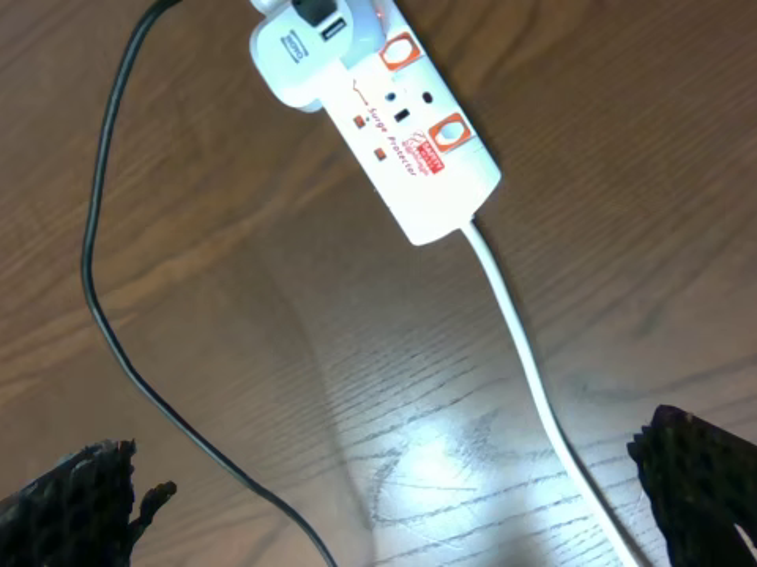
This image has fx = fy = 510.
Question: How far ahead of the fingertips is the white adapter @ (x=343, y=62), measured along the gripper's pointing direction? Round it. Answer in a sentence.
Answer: The remaining forward travel before the fingers are even with the white adapter @ (x=343, y=62) is 0.21 metres.

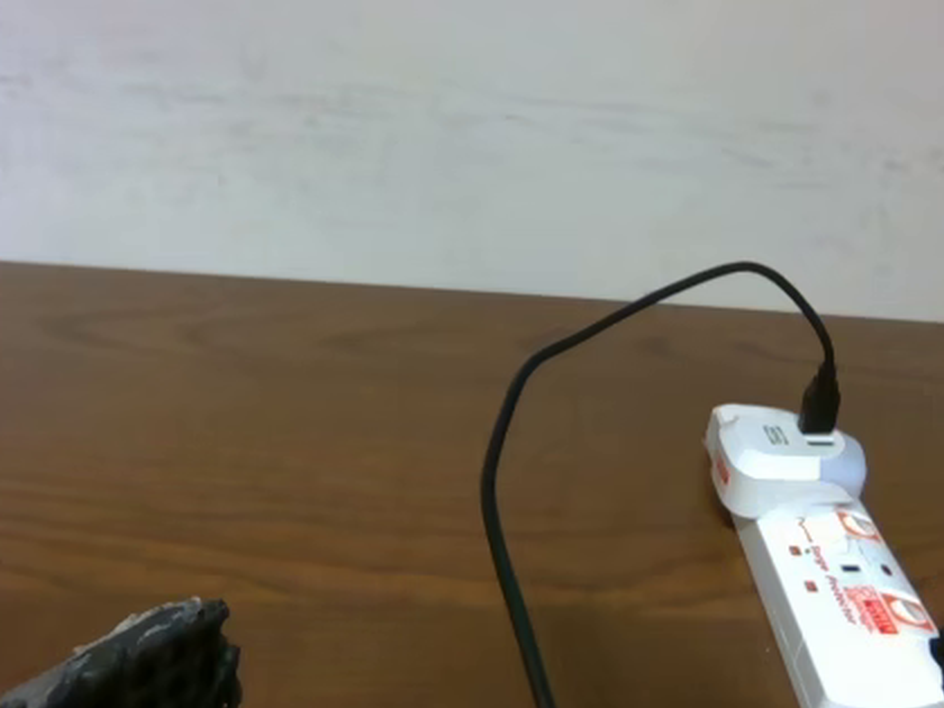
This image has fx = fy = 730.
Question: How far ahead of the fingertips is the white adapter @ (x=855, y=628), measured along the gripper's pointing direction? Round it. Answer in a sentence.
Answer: The remaining forward travel before the fingers are even with the white adapter @ (x=855, y=628) is 0.16 metres.

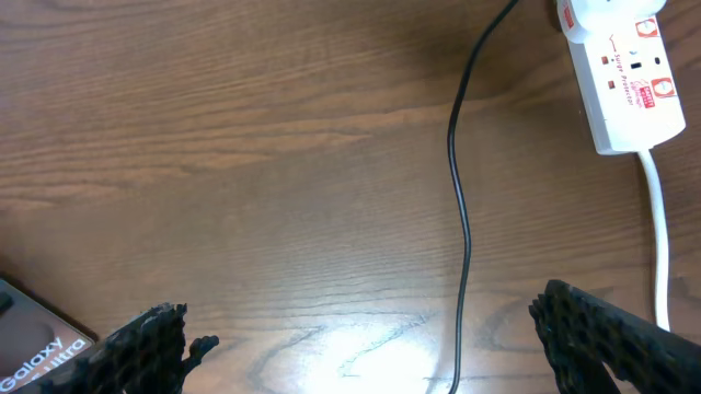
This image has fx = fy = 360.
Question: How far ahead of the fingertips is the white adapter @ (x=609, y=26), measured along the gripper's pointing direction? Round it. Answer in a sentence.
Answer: The remaining forward travel before the fingers are even with the white adapter @ (x=609, y=26) is 0.24 metres.

